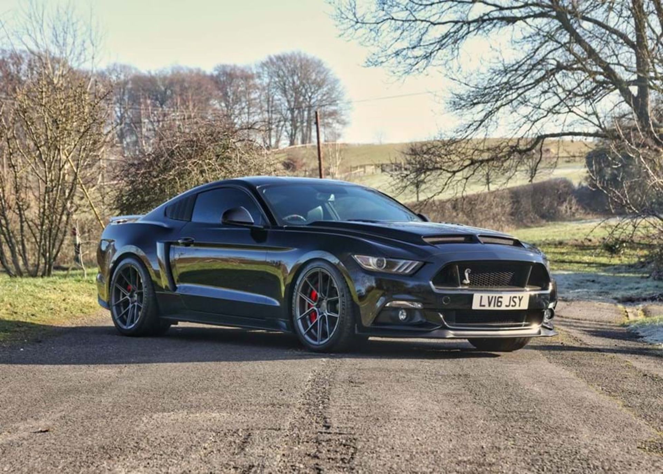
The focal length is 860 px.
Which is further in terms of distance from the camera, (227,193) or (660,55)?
(660,55)

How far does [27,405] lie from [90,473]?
5.36 ft

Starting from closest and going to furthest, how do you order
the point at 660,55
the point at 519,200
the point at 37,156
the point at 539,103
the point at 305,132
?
the point at 37,156 → the point at 660,55 → the point at 539,103 → the point at 519,200 → the point at 305,132

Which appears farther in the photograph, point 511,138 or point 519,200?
point 519,200

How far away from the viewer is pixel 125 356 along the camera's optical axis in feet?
22.9

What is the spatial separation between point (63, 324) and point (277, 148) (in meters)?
14.1

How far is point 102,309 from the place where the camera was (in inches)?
488

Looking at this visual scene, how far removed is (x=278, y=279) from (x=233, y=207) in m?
1.14

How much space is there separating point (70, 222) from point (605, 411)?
15.1 meters

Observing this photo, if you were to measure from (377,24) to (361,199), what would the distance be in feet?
62.6

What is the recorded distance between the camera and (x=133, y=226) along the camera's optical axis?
9047 mm

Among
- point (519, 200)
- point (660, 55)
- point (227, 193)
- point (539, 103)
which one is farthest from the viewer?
point (519, 200)

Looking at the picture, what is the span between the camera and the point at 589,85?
78.4 feet

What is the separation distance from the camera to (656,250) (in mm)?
19594

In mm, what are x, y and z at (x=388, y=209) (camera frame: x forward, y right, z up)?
(8297, 554, 270)

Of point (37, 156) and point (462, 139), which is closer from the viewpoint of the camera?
point (37, 156)

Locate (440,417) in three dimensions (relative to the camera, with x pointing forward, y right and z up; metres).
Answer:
(4.45, 0.56, -0.93)

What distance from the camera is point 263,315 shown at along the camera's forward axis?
743 cm

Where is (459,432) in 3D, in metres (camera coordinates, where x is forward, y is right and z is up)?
(4.12, 0.61, -0.94)

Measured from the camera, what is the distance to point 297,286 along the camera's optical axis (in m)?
7.12

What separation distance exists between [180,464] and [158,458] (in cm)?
14

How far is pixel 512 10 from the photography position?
84.2 ft

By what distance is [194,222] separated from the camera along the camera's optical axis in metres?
8.47
